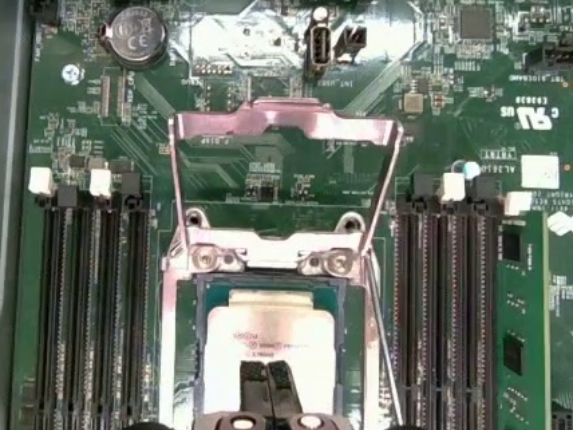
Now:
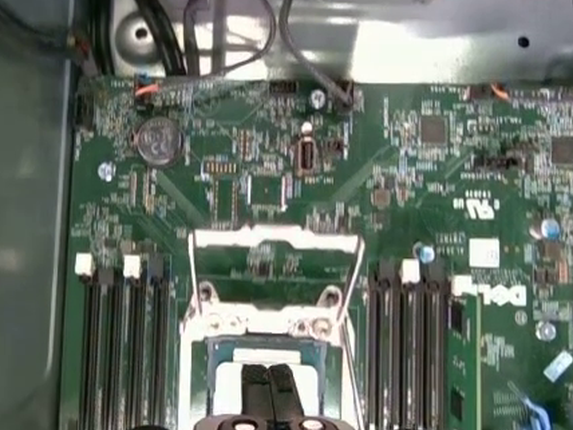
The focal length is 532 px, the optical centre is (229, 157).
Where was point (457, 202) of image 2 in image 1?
[505, 111]
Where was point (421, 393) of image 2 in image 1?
[464, 344]
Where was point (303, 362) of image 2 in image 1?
[316, 306]
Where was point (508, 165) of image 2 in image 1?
[571, 59]
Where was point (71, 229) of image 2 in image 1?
[29, 146]
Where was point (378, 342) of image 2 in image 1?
[410, 281]
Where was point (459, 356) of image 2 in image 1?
[517, 294]
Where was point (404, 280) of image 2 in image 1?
[445, 199]
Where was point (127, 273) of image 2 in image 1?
[95, 191]
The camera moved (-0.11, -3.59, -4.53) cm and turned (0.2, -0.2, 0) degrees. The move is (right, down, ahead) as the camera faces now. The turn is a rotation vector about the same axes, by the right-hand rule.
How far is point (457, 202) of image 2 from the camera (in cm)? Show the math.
Match in image 1: (505, 111)
Lens distortion: small
Corrected for the turn = (505, 111) rotated by (-0.2, 0.2, 0) degrees = (507, 113)
Disparity in y = 113 − 202 = -89 px
Pixels from centre = 113 − 157 = -44 px
Depth = (focal length × move down − pixels from centre × move ahead) ÷ disparity = (532 × (-3.59) − (-44) × (-4.53)) ÷ (-89) = (-1909.88 − 199.32) ÷ (-89) = -2109.2 ÷ (-89) = 23.7 cm
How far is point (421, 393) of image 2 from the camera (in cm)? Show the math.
Match in image 1: (464, 344)
Lens distortion: small
Corrected for the turn = (464, 344) rotated by (-0.2, 0.2, 0) degrees = (467, 346)
Disparity in y = 346 − 393 = -47 px
Pixels from centre = 346 − 157 = 189 px
Depth = (focal length × move down − pixels from centre × move ahead) ÷ disparity = (532 × (-3.59) − 189 × (-4.53)) ÷ (-47) = (-1909.88 − (-856.17)) ÷ (-47) = -1053.71 ÷ (-47) = 22.4 cm
